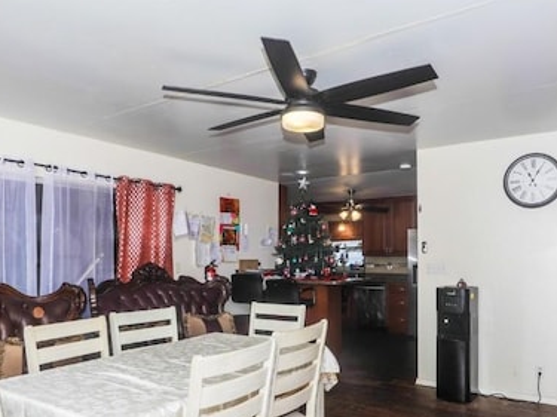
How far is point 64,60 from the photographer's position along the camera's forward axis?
8.34ft

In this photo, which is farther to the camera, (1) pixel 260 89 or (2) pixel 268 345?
(1) pixel 260 89

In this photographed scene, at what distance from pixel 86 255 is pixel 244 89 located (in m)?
2.22

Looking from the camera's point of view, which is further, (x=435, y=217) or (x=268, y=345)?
(x=435, y=217)

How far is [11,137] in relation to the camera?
12.0 ft

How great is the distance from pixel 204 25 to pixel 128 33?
0.39m

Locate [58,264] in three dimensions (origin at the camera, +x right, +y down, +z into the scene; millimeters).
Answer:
(-1873, 494, 3814)

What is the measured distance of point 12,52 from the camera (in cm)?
246

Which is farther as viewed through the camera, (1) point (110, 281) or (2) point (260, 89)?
(1) point (110, 281)

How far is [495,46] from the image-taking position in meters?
2.29

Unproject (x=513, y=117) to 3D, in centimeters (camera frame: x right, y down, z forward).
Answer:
(186, -71, 348)

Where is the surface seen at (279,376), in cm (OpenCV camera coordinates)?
(1, 83, 212)

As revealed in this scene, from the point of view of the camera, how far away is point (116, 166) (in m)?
4.41

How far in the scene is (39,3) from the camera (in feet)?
6.51

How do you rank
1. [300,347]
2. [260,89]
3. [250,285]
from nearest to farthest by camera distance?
[300,347], [260,89], [250,285]

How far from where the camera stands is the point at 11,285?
3.47m

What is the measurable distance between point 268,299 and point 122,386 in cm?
320

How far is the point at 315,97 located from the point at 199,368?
1.40 metres

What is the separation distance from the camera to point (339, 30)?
2.14 meters

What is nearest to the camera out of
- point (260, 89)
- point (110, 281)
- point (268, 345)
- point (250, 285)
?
point (268, 345)

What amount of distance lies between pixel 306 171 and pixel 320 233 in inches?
39.4

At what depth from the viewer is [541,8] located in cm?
194

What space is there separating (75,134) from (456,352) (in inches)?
155
